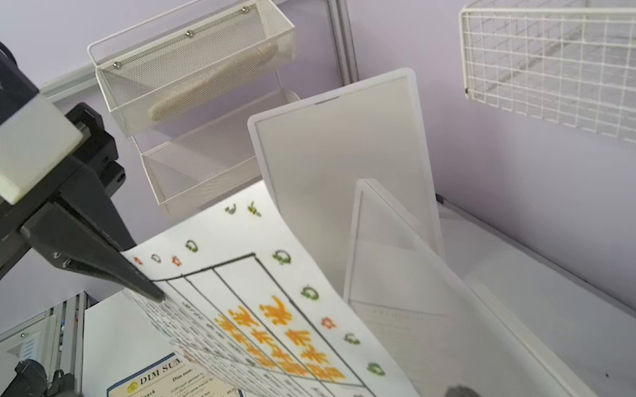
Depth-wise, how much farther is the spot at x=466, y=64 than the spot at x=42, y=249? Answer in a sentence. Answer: The gap is 18.6 cm.
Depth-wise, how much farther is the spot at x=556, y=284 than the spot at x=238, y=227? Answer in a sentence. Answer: The gap is 44.0 cm.
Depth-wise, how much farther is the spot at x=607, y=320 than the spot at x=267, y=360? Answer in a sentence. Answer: The gap is 32.4 cm.
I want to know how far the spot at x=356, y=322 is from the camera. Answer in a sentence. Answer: The camera is 15.1 cm from the spot at x=356, y=322.
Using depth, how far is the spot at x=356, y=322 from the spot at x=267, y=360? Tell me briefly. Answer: ~8.0 cm
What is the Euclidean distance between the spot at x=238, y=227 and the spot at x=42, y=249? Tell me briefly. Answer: Close to 11.9 cm.
